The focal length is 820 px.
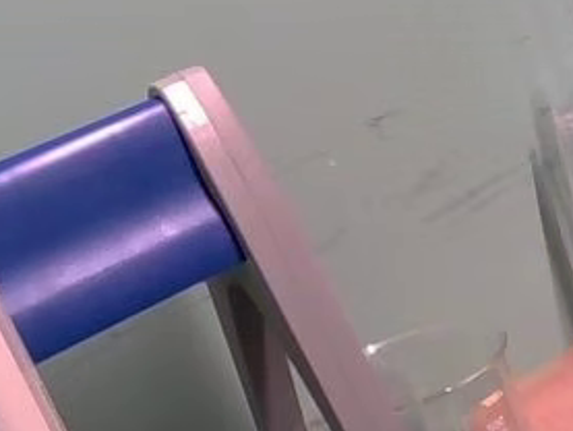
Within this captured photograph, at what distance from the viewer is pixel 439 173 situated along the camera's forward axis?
50.4cm

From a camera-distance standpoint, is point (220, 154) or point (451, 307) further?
point (451, 307)

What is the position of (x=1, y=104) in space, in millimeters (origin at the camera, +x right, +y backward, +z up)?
(-146, -418, 56)

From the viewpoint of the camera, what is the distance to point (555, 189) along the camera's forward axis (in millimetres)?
533

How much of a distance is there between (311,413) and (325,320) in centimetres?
18.1

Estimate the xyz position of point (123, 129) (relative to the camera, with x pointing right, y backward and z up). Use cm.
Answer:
(-5.9, -29.5, 3.0)

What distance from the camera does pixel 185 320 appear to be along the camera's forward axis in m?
0.43

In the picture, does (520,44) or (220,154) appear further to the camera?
(520,44)

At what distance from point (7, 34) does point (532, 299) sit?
0.35m

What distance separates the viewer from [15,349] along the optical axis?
24.4cm

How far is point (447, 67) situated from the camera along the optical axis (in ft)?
1.71

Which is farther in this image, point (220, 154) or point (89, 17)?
point (89, 17)

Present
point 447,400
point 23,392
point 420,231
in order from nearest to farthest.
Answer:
point 23,392
point 447,400
point 420,231

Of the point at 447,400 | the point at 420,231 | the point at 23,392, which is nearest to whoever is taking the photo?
the point at 23,392

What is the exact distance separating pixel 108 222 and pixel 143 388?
0.17 metres

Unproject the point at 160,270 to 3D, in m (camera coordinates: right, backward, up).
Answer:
(-0.044, -0.285, -0.020)

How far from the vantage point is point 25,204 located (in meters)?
0.28

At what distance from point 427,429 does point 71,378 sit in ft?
0.60

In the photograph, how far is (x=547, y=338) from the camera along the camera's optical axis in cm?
52.6

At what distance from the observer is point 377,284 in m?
0.48

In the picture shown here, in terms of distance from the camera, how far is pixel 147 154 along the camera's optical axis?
0.966ft

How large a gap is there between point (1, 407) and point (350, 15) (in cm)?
33.9

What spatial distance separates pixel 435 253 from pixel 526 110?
116 mm
